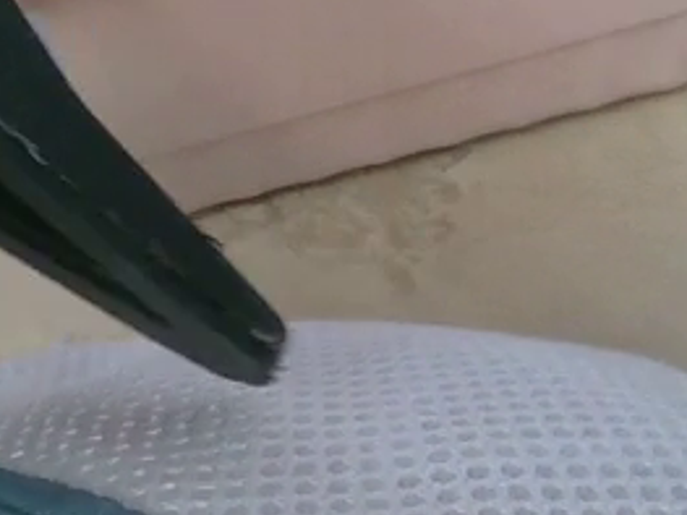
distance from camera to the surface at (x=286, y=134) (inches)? 17.0 in.
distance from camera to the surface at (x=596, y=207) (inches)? 16.4 in.
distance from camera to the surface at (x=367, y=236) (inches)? 16.9 in.
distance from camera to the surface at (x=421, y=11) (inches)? 15.7 in.
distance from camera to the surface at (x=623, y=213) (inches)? 16.2 in.
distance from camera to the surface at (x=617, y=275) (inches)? 15.3 in.
